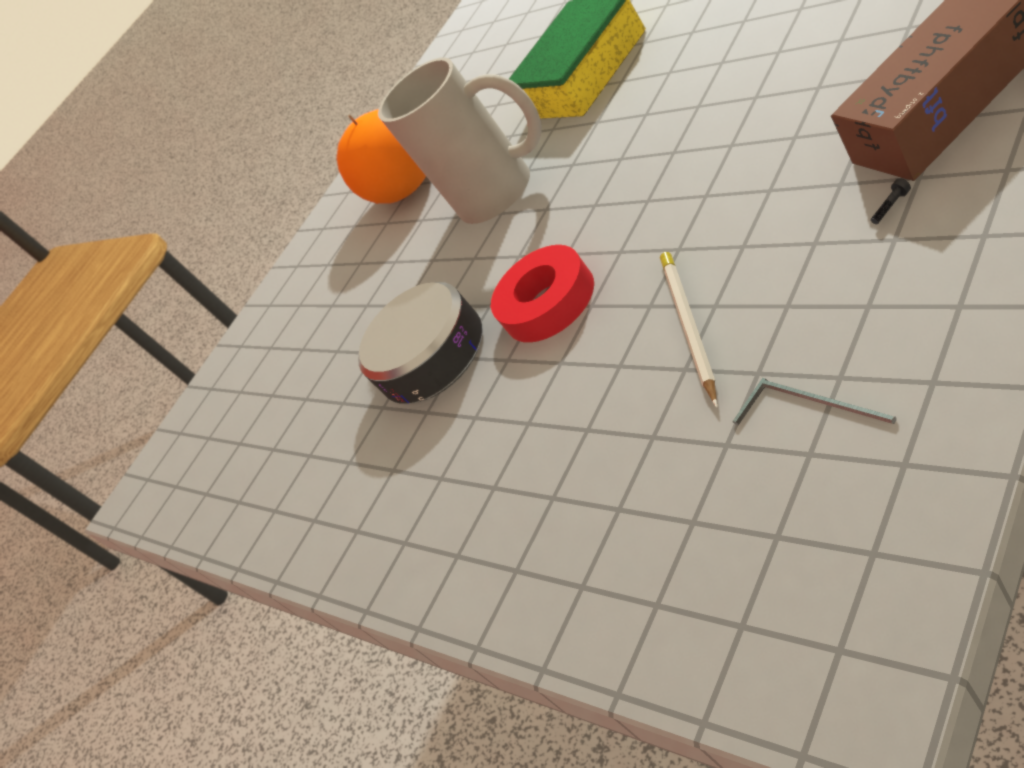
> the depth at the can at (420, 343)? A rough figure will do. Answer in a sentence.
That's 0.67 m.
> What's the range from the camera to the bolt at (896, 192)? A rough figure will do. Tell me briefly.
Maybe 0.55 m.
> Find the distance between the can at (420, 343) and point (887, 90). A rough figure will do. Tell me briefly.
About 0.31 m, straight-line.
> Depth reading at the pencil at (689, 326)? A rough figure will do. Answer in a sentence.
I'd estimate 0.58 m.
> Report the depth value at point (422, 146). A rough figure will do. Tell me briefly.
Approximately 0.74 m.
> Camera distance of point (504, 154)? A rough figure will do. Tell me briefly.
0.77 m, roughly.
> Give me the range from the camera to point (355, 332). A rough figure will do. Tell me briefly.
0.79 m.
